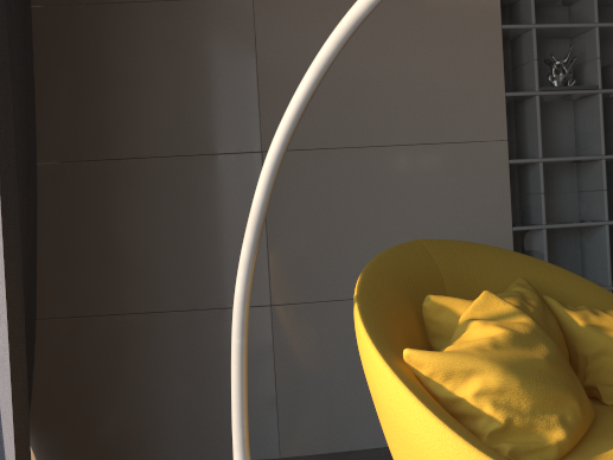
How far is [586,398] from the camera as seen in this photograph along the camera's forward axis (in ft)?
9.59

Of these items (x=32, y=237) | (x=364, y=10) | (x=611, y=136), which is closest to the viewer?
(x=364, y=10)

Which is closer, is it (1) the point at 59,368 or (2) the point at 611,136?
(1) the point at 59,368

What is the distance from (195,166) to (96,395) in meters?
1.12

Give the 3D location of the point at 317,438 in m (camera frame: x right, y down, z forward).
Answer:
(0.05, 0.95, 4.80)

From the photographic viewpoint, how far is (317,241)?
15.7 feet

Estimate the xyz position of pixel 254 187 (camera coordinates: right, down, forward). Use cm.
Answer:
(-23, -19, 476)

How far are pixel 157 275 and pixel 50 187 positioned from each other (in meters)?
0.61

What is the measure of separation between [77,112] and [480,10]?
1902 mm

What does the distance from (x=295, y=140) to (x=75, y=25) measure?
1.10 meters

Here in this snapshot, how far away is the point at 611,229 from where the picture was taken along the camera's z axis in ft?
17.4

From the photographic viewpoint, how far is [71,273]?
4.81 m

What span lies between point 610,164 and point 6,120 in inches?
127

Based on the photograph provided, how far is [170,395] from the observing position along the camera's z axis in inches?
189

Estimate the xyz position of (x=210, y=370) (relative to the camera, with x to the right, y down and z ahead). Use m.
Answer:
(-0.43, 0.63, 4.79)

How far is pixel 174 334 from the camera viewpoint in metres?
4.79

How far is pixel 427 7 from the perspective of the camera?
4.82 meters

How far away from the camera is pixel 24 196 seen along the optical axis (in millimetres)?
4041

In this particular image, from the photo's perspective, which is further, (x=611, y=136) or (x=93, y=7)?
(x=611, y=136)

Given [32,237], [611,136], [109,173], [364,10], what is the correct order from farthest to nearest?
[611,136] → [109,173] → [32,237] → [364,10]

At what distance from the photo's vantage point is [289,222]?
4.77m

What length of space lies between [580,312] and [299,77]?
1909 millimetres

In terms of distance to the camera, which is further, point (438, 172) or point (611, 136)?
point (611, 136)
